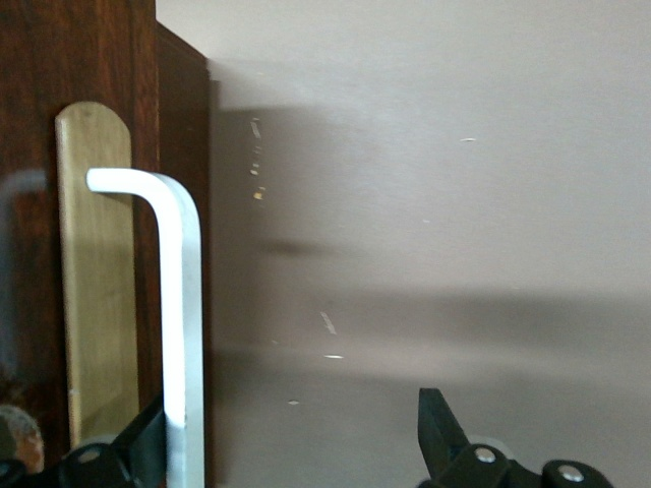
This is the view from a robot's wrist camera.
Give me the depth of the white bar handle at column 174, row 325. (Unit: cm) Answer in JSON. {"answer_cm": 12.1}
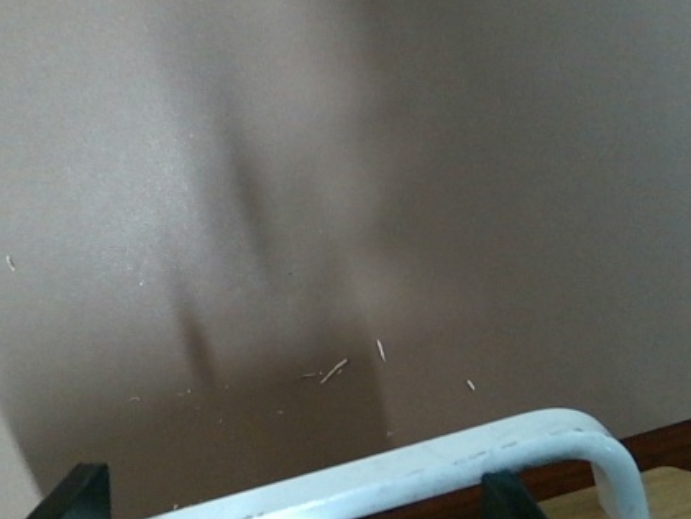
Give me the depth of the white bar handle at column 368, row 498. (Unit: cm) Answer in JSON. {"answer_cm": 15.5}
